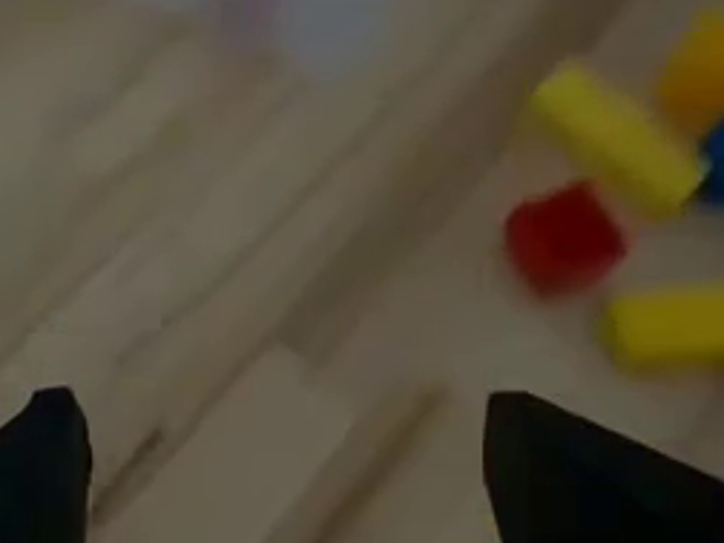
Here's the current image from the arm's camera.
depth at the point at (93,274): 0.346m.
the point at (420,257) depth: 0.369m.
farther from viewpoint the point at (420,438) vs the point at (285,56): The point at (285,56).
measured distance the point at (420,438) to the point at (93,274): 0.136m.
